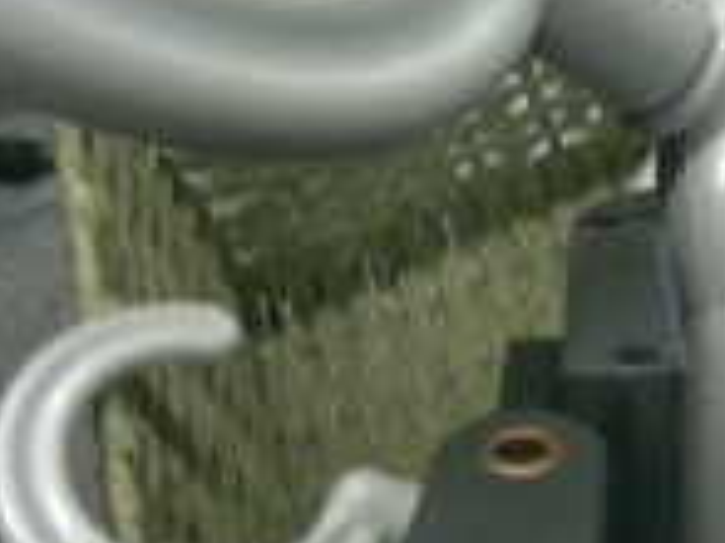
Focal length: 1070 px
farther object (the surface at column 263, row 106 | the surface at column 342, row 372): The surface at column 342, row 372
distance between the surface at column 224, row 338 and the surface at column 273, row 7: 14.6 cm
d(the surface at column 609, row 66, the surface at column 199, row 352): 13.6 cm
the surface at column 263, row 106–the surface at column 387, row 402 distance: 25.2 cm
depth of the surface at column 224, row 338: 21.0 cm
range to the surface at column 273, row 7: 6.8 cm
